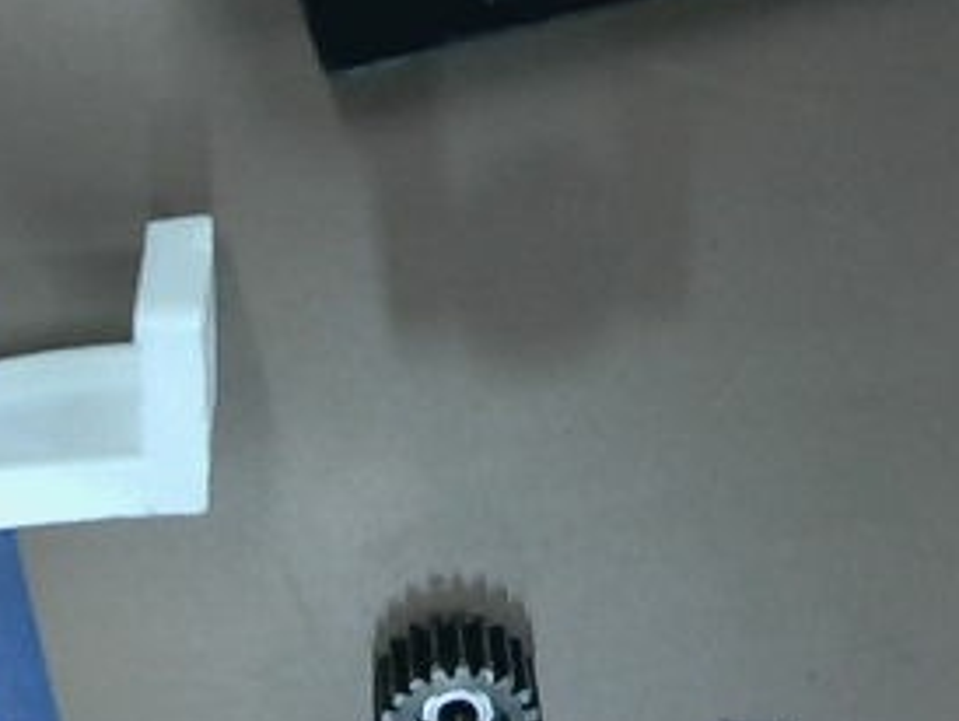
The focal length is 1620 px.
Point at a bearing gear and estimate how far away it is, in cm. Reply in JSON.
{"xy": [439, 666], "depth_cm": 20.5}
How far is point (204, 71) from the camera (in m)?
0.18
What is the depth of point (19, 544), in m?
0.20
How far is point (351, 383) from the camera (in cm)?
19.8
